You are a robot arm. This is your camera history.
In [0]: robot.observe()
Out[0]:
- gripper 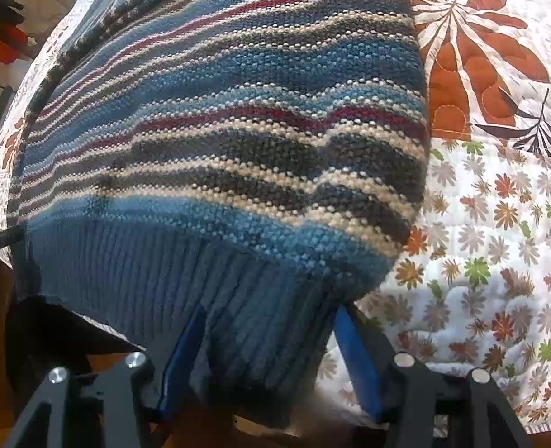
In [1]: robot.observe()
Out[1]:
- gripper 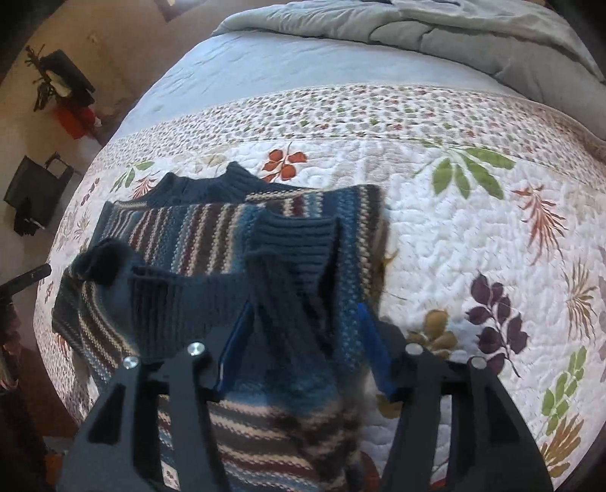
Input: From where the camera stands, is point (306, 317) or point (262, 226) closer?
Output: point (306, 317)
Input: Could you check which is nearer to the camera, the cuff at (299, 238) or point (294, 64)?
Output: cuff at (299, 238)
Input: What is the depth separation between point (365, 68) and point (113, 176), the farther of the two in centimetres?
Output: 5.5
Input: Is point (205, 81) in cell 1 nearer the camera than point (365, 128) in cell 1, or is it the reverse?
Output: point (365, 128) in cell 1
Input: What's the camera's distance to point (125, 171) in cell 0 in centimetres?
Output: 18.5
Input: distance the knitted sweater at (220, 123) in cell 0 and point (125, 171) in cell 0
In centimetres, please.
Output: 9.0
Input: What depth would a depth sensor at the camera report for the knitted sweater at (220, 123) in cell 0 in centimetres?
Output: 15.0
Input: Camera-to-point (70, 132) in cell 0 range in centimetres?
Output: 23.2
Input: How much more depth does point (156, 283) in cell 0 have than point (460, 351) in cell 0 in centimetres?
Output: 5.3
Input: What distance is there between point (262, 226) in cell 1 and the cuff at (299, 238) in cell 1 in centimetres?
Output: 3.8
